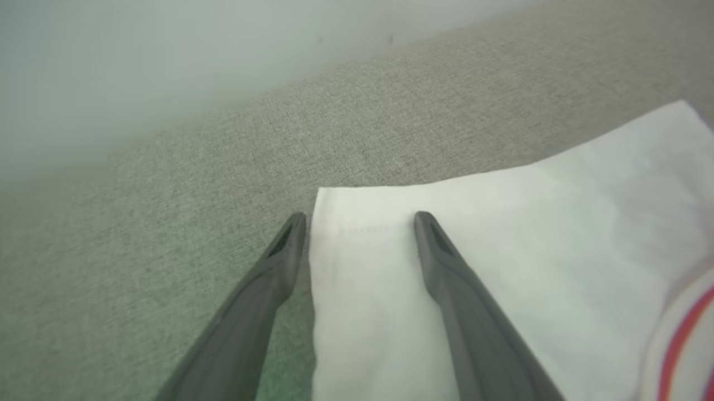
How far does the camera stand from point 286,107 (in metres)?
0.148

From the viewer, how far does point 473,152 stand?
124mm

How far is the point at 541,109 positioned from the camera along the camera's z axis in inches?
5.39

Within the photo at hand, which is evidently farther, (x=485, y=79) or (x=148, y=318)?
(x=485, y=79)

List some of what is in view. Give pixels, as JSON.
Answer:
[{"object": "white sleeve", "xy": [501, 233]}]

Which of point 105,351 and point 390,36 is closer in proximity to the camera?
point 105,351

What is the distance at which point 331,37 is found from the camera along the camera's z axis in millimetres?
285

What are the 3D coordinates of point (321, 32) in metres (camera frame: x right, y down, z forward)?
(-0.037, -0.187, 0.276)

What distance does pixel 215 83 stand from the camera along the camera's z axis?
26.9 centimetres

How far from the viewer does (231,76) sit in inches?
10.68

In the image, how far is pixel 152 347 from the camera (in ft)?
0.284

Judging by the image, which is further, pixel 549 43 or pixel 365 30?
pixel 365 30

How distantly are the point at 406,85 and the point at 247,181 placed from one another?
0.336ft

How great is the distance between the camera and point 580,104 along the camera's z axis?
137 mm

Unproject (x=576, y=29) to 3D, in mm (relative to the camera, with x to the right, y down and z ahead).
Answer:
(153, -128, 179)

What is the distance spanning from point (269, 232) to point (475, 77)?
0.143 meters

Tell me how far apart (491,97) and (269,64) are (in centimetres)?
23.2

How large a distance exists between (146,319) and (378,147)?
0.114m
